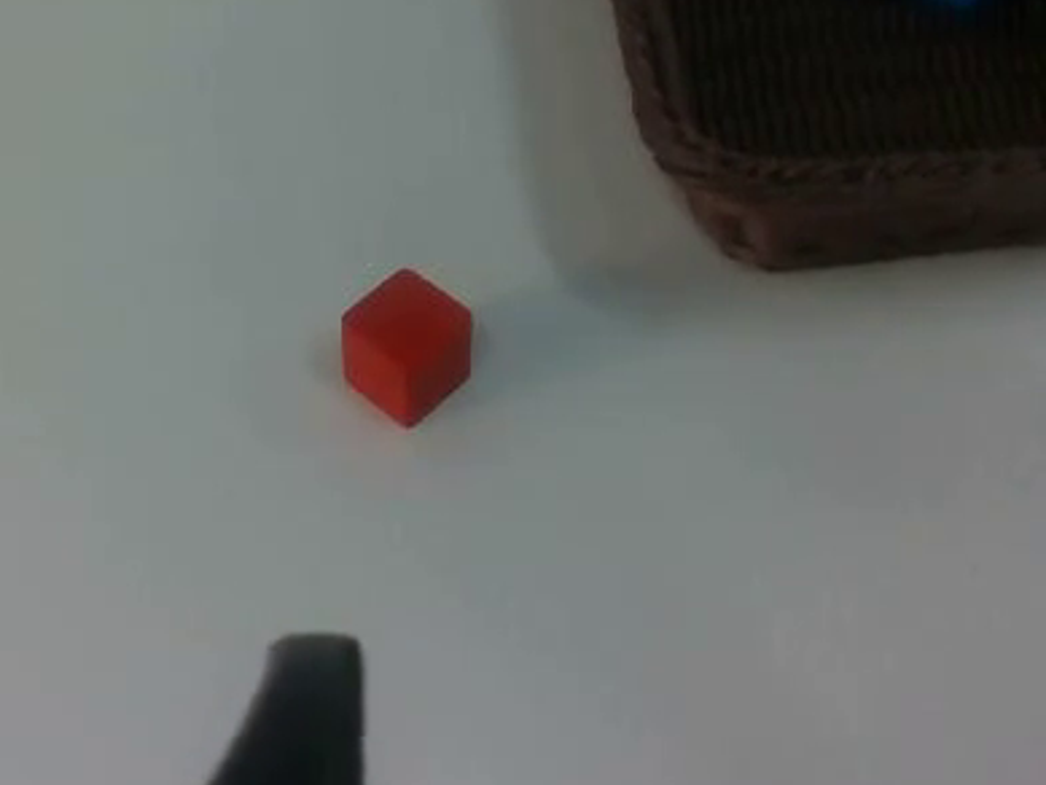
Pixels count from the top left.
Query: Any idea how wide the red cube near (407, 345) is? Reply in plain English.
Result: I'd put it at 39 millimetres.
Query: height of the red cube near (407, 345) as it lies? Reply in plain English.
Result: It's 30 millimetres tall.
